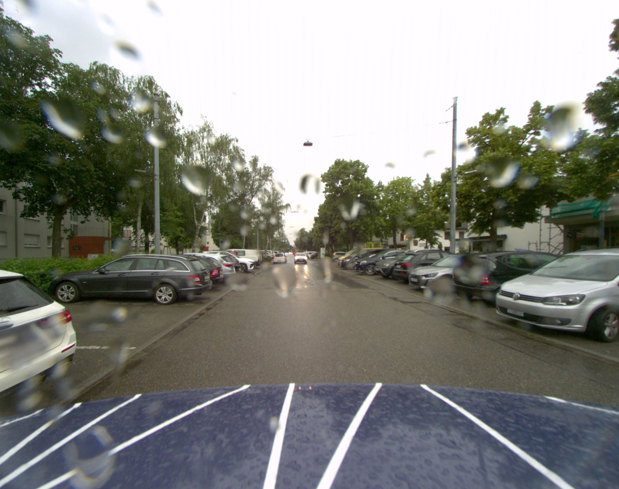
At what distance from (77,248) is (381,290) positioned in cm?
3516

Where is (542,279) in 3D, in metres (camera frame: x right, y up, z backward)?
(5.27, -0.82, -6.22)

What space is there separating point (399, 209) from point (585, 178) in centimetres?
2272

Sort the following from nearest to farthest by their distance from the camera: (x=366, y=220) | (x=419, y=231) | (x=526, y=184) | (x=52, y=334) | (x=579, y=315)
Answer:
(x=52, y=334)
(x=579, y=315)
(x=526, y=184)
(x=366, y=220)
(x=419, y=231)

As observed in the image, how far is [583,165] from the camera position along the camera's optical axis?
12.3m

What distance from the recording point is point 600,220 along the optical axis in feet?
57.9

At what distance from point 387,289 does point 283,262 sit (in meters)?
25.4

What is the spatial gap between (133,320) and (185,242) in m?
46.6

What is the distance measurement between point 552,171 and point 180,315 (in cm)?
2140

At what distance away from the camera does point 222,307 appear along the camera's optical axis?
7.75 metres

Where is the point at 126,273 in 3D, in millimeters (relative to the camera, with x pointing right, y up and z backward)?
(-5324, -844, -7025)

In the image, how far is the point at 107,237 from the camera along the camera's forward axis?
101 ft

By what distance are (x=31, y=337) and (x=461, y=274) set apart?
9.45 m

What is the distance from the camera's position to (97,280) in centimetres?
684

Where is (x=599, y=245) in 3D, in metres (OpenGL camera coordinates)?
(16.09, -0.11, -15.52)

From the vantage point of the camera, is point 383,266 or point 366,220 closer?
point 383,266

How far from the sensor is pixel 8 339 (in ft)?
6.88

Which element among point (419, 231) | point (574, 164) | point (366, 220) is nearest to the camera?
point (574, 164)

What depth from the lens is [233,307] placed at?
770cm

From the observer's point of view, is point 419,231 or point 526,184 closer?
point 526,184

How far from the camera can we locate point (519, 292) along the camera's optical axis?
578 cm

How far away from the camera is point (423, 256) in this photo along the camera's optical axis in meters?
12.6

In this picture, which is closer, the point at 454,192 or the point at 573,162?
the point at 573,162
